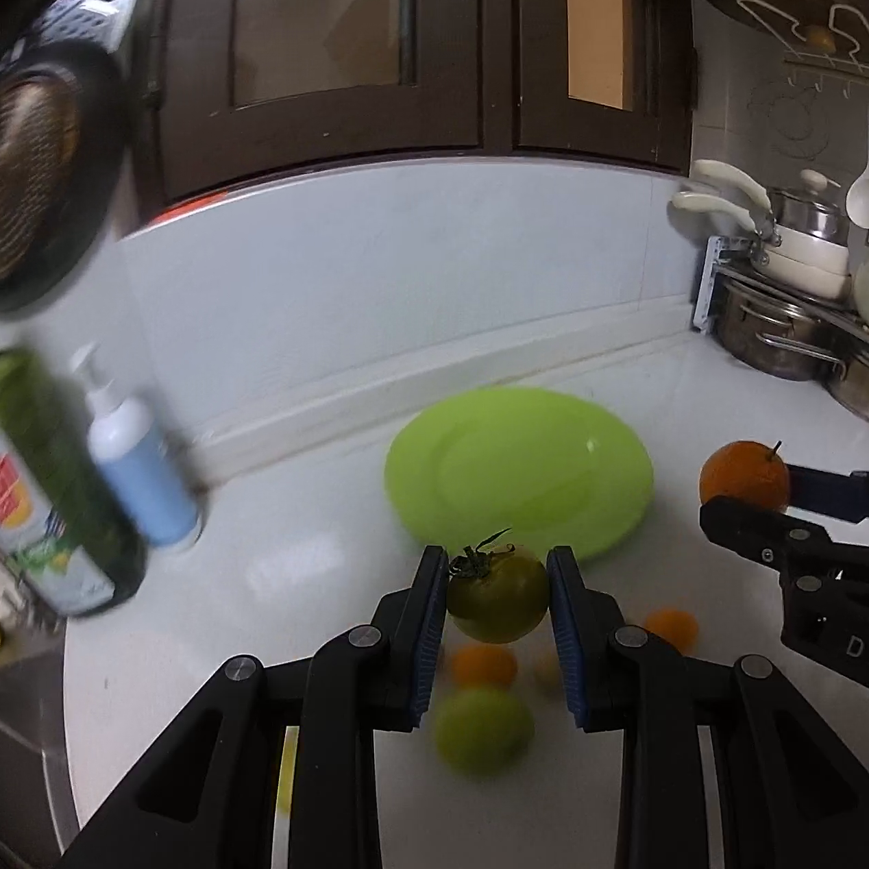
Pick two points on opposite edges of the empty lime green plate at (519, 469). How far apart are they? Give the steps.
Physical span ≈ 22.4 cm
Opposite edges: (384, 465), (653, 479)
Span in the image = √((653 − 384)² + (479 − 465)²) = 269 px
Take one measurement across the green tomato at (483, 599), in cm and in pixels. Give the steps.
Physical span ≈ 2.8 cm
Opposite edges: (454, 621), (538, 559)
Span in the image = √((538 − 454)² + (621 − 559)²) = 104 px
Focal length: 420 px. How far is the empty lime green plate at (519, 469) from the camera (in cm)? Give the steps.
Depth = focal length × physical span ÷ span in the image = 420 × 22.4 ÷ 269 = 35.0 cm
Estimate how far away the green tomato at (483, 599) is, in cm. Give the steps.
Depth = focal length × physical span ÷ span in the image = 420 × 2.8 ÷ 104 = 11.3 cm
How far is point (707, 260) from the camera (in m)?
0.544
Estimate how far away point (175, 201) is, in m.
0.251
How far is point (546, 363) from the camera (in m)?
0.507
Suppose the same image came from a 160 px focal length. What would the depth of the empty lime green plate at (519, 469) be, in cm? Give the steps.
Depth = focal length × physical span ÷ span in the image = 160 × 22.4 ÷ 269 = 13.3 cm
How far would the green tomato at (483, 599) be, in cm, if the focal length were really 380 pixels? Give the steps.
Depth = focal length × physical span ÷ span in the image = 380 × 2.8 ÷ 104 = 10.2 cm
